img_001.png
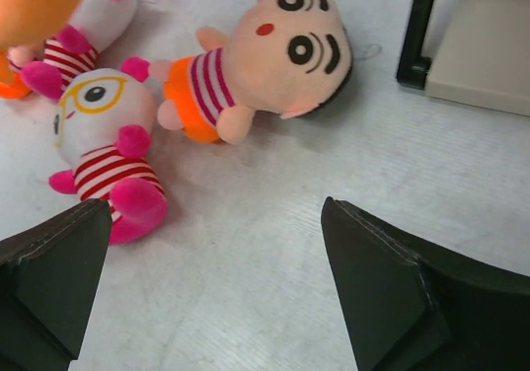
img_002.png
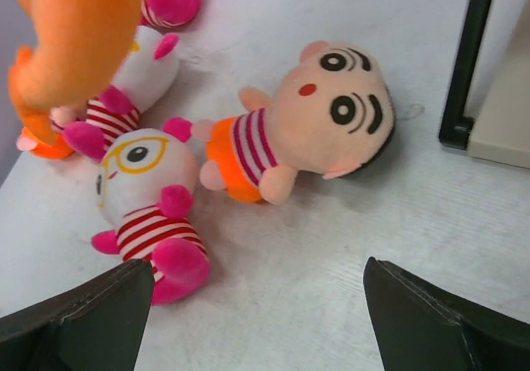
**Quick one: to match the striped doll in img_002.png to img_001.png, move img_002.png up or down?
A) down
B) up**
B)

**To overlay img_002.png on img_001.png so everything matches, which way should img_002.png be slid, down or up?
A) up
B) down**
A)

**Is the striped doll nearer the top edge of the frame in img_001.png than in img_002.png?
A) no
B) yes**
B)

